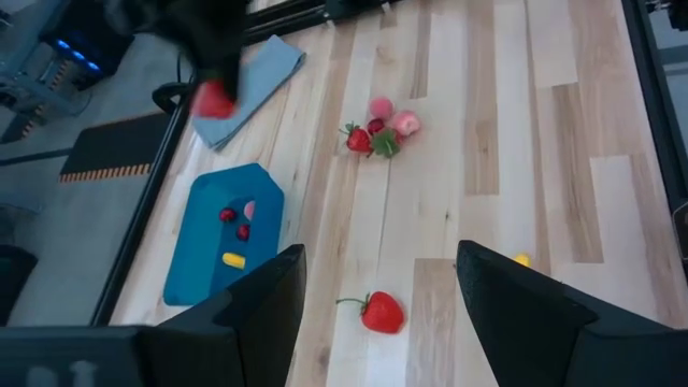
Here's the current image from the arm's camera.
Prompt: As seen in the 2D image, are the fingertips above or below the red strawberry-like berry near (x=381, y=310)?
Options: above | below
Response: above

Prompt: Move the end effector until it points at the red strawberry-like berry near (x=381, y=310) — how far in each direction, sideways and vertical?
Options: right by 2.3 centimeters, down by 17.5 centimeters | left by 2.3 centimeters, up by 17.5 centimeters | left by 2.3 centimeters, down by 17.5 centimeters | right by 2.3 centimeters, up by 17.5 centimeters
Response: right by 2.3 centimeters, down by 17.5 centimeters

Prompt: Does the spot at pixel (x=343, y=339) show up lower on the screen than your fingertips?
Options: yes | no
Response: yes

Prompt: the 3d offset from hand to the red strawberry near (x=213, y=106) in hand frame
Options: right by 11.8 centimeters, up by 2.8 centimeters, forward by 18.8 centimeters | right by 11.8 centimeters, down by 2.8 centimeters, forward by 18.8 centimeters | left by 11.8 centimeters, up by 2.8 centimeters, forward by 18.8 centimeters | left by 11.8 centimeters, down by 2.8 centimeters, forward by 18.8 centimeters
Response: left by 11.8 centimeters, up by 2.8 centimeters, forward by 18.8 centimeters

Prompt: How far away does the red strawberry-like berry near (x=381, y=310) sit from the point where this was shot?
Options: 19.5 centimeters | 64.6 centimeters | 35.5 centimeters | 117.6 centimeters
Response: 35.5 centimeters

